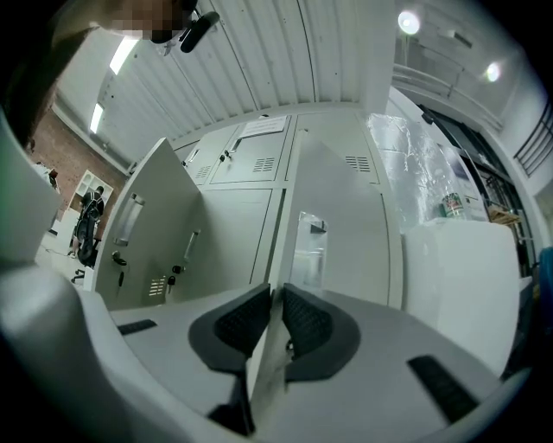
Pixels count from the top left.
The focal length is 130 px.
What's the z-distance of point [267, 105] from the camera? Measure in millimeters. about 1324 millimeters
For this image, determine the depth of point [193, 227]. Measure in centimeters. about 38.2 centimeters
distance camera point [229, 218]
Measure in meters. about 0.357 meters
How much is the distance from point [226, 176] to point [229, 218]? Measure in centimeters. about 18.2 centimeters
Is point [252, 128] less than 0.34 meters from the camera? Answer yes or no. no
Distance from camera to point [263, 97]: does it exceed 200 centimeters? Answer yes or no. no
